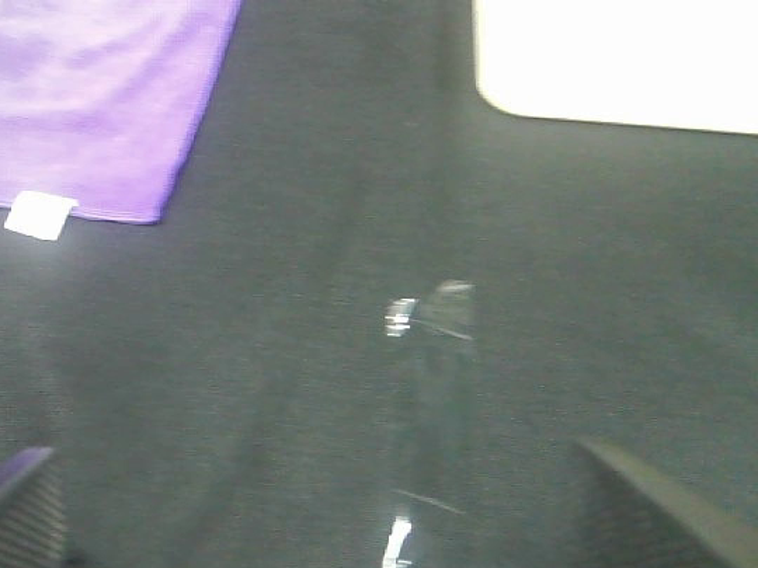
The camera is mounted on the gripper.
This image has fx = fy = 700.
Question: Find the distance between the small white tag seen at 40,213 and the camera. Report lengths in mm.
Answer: approx. 419 mm

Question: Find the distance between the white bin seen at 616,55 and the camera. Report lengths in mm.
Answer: approx. 509 mm

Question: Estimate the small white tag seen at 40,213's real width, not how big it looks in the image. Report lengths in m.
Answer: approx. 0.035 m

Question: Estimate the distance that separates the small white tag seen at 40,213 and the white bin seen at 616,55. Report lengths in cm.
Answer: approx. 41.1 cm

